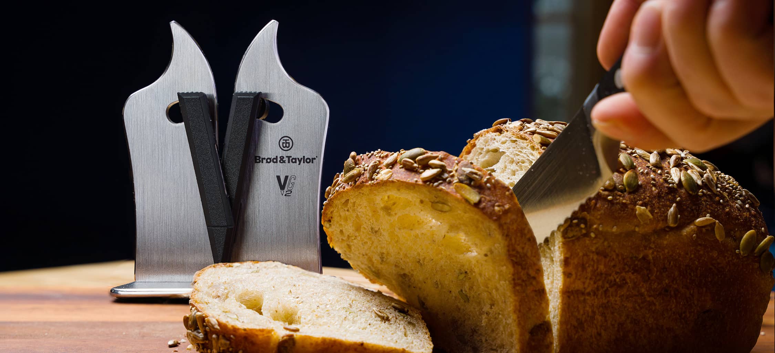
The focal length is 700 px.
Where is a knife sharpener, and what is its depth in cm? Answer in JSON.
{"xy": [252, 158], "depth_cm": 46.2}
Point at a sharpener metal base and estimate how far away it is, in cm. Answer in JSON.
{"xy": [153, 289], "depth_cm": 43.5}
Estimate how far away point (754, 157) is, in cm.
61.4
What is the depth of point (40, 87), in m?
0.63
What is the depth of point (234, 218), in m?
0.46
